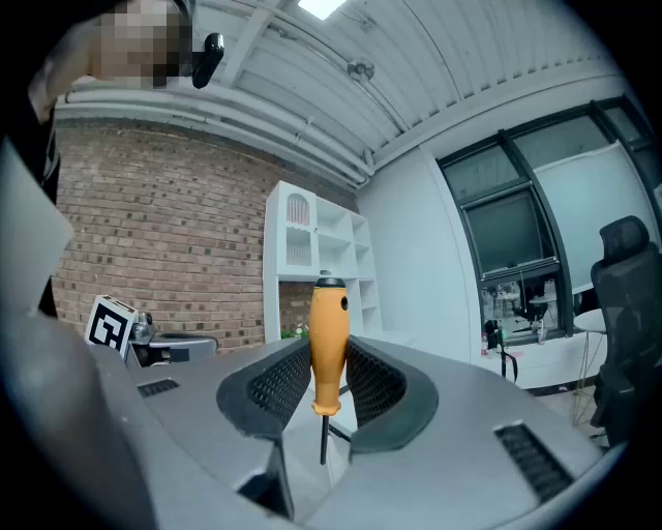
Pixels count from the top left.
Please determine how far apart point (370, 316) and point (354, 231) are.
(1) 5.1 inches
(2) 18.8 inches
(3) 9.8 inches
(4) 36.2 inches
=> 4
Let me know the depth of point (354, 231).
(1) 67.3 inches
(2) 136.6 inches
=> 1
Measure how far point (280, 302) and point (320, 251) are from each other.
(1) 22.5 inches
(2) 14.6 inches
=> 1
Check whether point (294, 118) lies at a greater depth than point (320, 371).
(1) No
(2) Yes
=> 2
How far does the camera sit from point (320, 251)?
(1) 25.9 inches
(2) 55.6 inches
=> 2
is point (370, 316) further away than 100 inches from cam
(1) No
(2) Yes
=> 1
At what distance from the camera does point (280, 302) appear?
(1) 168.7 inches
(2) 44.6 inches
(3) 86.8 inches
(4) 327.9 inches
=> 2
